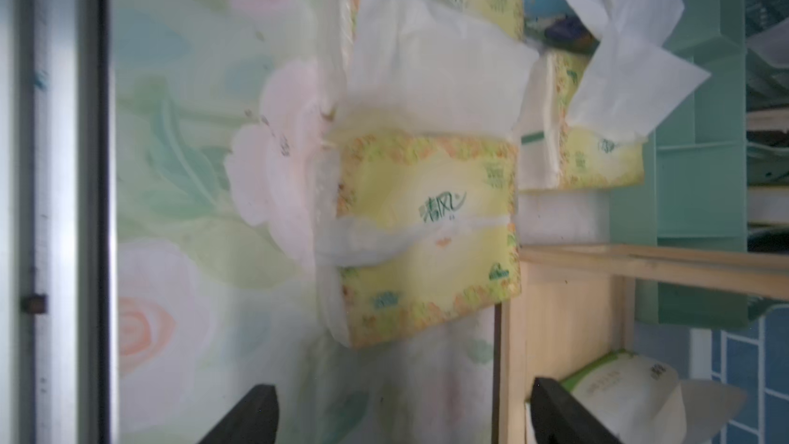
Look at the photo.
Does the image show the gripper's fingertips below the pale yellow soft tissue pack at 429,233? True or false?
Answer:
True.
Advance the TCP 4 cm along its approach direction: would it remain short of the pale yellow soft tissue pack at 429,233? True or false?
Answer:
True.
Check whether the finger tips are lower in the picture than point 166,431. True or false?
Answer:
False.
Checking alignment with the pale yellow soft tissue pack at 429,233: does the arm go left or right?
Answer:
Right.
